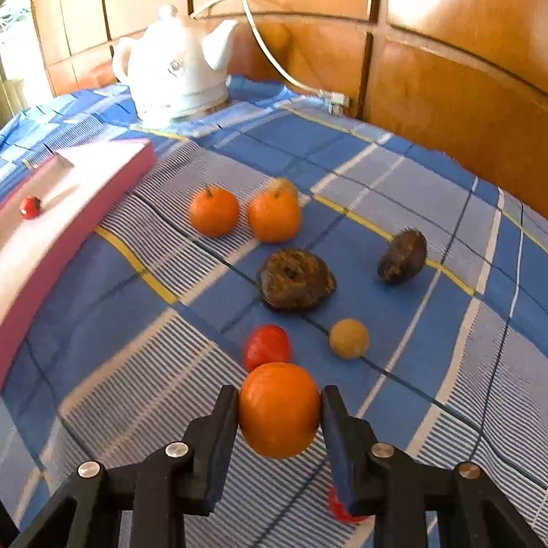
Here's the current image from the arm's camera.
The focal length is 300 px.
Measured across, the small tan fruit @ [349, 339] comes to 24 millimetres.
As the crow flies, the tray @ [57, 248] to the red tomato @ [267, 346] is 188 millimetres.
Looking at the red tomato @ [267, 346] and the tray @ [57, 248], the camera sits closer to the red tomato.
